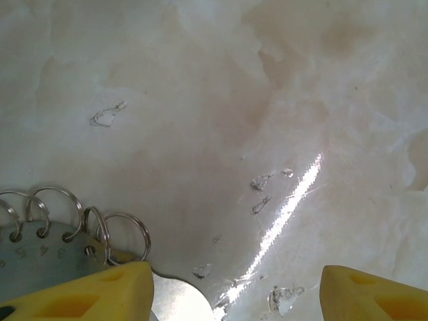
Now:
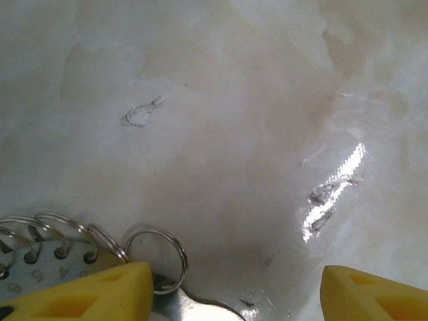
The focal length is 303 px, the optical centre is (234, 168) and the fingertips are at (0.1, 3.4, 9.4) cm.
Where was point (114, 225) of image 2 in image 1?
[84, 207]
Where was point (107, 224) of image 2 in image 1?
[80, 208]
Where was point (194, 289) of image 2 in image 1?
[155, 264]
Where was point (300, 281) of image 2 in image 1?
[243, 256]
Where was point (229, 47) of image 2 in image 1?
[181, 62]
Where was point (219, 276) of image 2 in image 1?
[176, 253]
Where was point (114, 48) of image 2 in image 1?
[84, 61]
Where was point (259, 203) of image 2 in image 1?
[208, 190]
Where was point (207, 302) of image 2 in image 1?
[168, 277]
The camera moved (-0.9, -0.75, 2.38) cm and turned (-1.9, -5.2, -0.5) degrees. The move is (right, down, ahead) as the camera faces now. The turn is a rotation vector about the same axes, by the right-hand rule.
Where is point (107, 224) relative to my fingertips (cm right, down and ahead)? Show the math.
Same point in image 1: (80, 208)
Lens distortion: small
Corrected for the turn = (80, 208) rotated by (1.9, 5.2, 0.5) degrees = (113, 195)
Parallax in y = 195 - 224 = -29 px
Pixels from centre = 195 - 168 = 27 px
Depth = (focal length * move down - pixels from centre * move ahead) / parallax = (303 * (-0.75) - 27 * 2.38) / (-29) = (-227.25 - 64.26) / (-29) = -291.51 / (-29) = 10.1 cm
Right of the camera = (x - centre x) * depth / focal length = (107 - 234) * 10.1 / 303 = -4.2 cm
Down from the camera = (y - centre y) * depth / focal length = (224 - 168) * 10.1 / 303 = 1.9 cm
Offset = (right, down, depth) - fingertips = (-4.2, 1.9, 10.1) - (0.1, 3.4, 9.4) = (-4.3, -1.5, 0.7) cm
Between the fingers? maybe
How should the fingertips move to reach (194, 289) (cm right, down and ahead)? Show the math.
Same point in image 1: (155, 264)
Lens distortion: small
Corrected for the turn = (155, 264) rotated by (1.9, 5.2, 0.5) degrees = (184, 251)
Parallax in y = 251 - 289 = -38 px
Pixels from centre = 251 - 168 = 83 px
Depth = (focal length * move down - pixels from centre * move ahead) / parallax = (303 * (-0.75) - 83 * 2.38) / (-38) = (-227.25 - 197.54) / (-38) = -424.79 / (-38) = 11.2 cm
Right of the camera = (x - centre x) * depth / focal length = (194 - 234) * 11.2 / 303 = -1.5 cm
Down from the camera = (y - centre y) * depth / focal length = (289 - 168) * 11.2 / 303 = 4.5 cm
Offset = (right, down, depth) - fingertips = (-1.5, 4.5, 11.2) - (0.1, 3.4, 9.4) = (-1.6, 1.1, 1.8) cm
Between the fingers? maybe
